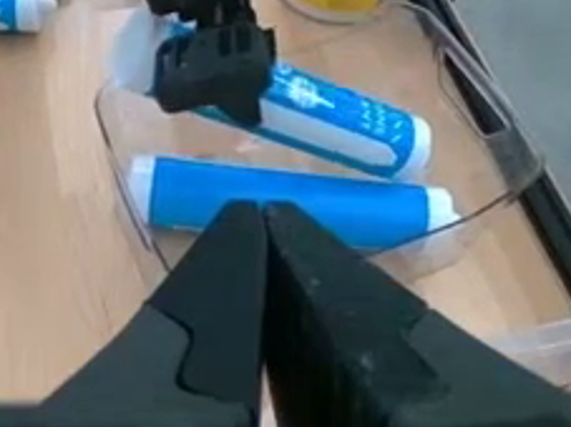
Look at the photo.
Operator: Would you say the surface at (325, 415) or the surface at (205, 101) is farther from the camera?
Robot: the surface at (205, 101)
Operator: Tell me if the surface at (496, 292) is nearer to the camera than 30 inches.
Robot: yes
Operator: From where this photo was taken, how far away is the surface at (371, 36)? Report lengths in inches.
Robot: 28.3 inches
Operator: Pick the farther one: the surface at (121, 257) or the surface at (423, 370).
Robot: the surface at (121, 257)
